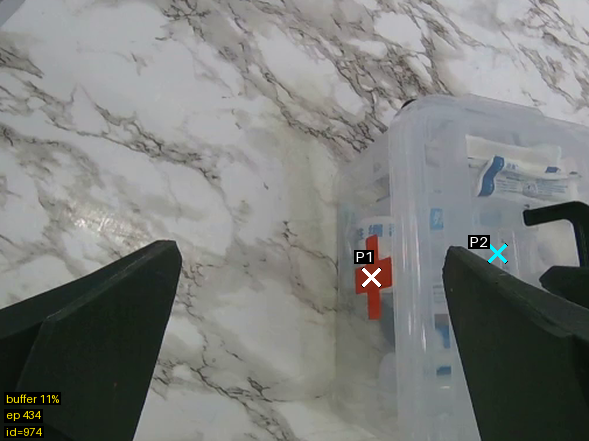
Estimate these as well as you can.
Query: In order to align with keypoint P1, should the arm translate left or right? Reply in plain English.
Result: Horizontally, keypoint P1 is offset from the gripper to the right.
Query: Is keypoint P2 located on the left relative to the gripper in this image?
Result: No
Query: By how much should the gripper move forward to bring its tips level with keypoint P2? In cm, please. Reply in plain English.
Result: Measured along the approach axis, the fingertips are short of keypoint P2 by 8.0 centimeters.
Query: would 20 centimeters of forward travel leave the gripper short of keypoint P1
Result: No
